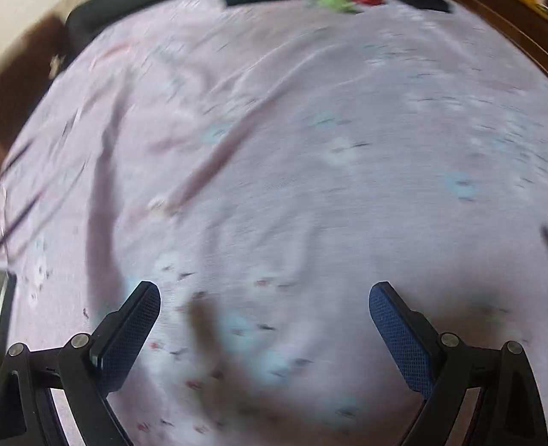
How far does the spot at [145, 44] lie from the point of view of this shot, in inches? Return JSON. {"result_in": 11.6}
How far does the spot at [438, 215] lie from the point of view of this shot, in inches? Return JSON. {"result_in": 5.2}
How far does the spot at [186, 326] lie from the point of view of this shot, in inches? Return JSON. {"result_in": 4.7}
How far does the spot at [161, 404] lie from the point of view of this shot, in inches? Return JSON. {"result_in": 3.9}
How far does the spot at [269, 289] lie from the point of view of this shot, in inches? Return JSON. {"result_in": 4.9}
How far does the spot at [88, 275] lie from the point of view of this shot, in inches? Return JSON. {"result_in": 5.0}
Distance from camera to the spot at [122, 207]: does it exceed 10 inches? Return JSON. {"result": false}
